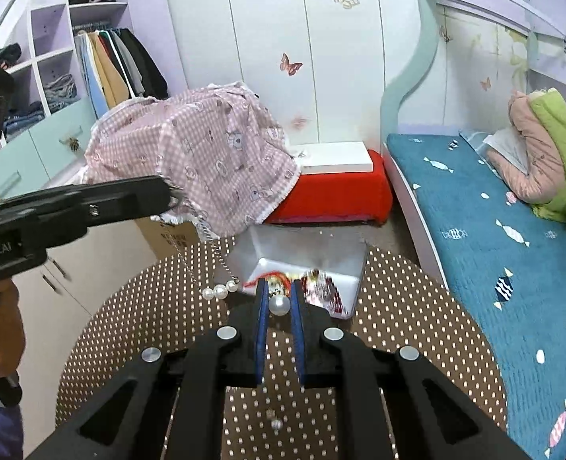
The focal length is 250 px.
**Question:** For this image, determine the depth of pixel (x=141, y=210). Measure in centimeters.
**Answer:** 10.2cm

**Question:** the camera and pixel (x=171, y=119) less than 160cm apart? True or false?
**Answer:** true

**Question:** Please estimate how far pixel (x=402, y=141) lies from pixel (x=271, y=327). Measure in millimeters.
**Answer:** 1296mm

